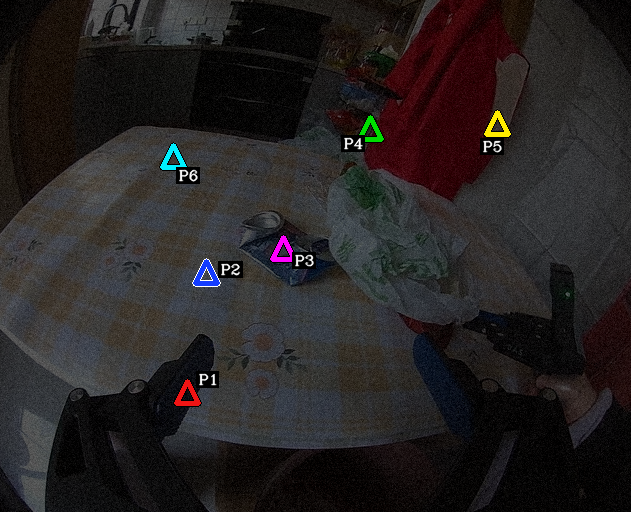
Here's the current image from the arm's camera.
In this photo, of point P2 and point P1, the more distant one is point P2.
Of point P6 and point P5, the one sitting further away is point P5.
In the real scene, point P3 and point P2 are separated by 93 mm, point to point.
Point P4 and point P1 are 1473 mm apart.
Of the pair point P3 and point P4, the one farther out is point P4.
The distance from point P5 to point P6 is 788 mm.
